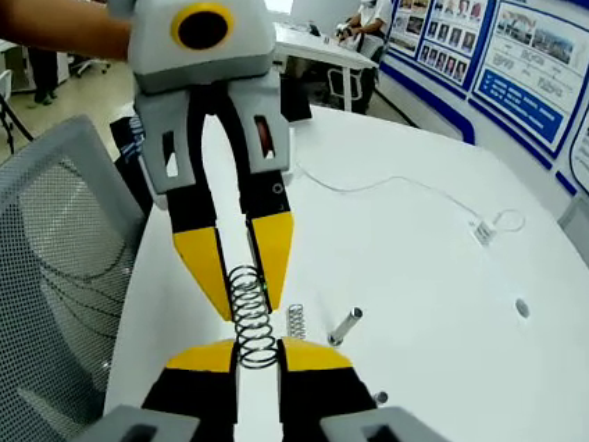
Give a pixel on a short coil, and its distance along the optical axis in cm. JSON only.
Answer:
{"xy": [296, 321], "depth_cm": 29.5}

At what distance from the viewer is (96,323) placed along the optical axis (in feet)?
0.860

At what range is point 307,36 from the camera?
257.0 cm

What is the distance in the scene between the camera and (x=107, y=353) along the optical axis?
267mm

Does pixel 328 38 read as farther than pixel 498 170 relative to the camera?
Yes

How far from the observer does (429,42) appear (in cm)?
285.0

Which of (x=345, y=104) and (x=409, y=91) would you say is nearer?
(x=345, y=104)

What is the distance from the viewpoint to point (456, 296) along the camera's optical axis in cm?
38.0

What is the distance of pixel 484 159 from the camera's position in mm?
918

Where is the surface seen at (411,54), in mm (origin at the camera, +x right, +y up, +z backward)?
(1651, 2178, -3264)

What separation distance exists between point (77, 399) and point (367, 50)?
2.915 metres

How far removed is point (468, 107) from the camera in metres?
2.419

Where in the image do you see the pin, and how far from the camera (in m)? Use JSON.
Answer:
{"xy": [346, 324], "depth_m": 0.267}

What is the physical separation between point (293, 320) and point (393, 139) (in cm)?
64.6

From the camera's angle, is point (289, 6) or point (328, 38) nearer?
point (328, 38)

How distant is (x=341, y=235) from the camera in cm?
42.3

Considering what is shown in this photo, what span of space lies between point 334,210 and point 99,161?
0.346 meters

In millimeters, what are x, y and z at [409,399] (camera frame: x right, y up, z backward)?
(127, -191, -254)

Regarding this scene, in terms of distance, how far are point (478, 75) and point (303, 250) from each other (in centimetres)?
294.7
